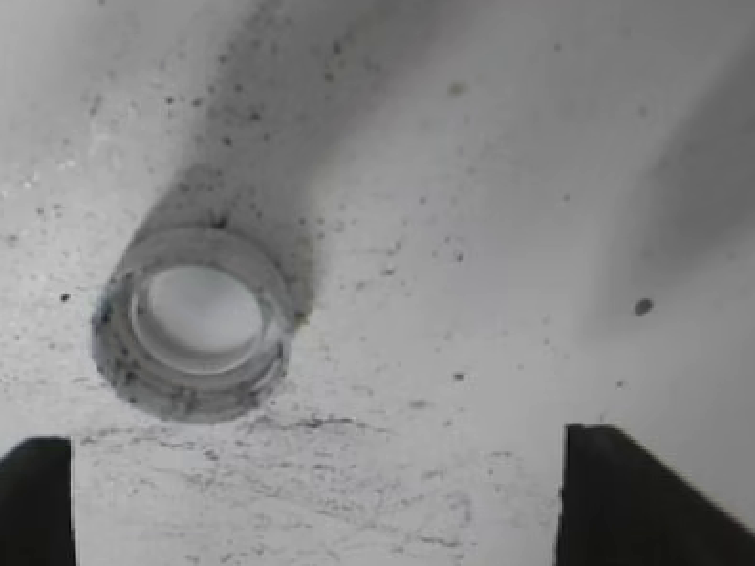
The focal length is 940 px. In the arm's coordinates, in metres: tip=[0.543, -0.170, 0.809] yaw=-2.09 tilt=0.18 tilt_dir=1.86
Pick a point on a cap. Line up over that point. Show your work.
Cap: at (195, 326)
Spot straight below the gripper: (342, 359)
Gap right in the picture ≈ -0.024 m
Gap up in the picture ≈ 0.005 m
Picture right, in the arm's axes = (cos(yaw), sin(yaw)) = (cos(-2.09), sin(-2.09)) = (-0.496, -0.868)
Picture up, in the arm's axes = (-sin(yaw), cos(yaw)) = (0.868, -0.496)
Move = gap right * picture right + gap up * picture up = -0.024 * (-0.496, -0.868) + 0.005 * (0.868, -0.496) = (0.016, 0.018) m
Goal = tip + move = (0.543, -0.170) + (0.016, 0.018) = (0.559, -0.152) m
Length of the move = sqrt(0.016^2 + 0.018^2) = 0.024 m
Already lined up (within 0.02 m)? 0.024 >= 0.02, so no
